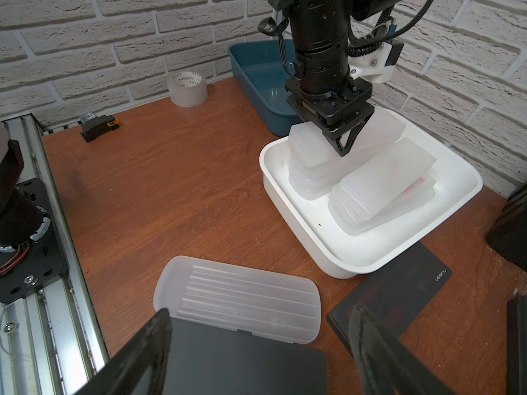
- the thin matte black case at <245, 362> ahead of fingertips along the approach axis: 79 millimetres
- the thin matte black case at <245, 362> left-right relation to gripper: left
